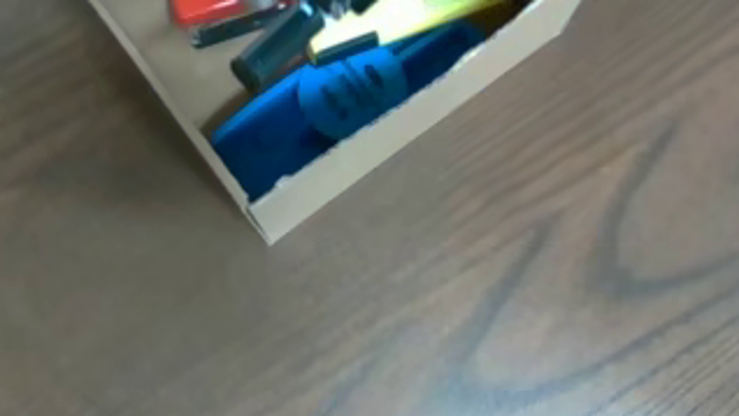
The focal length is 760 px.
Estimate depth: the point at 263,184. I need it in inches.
About 14.5 in from the camera.

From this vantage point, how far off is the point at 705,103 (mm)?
Around 404 mm.

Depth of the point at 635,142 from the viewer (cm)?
I'd say 39.8 cm.

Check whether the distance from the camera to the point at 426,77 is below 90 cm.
yes

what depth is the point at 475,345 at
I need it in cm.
The camera is 37.5 cm from the point at 475,345.

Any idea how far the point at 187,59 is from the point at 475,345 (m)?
The distance is about 0.210 m.

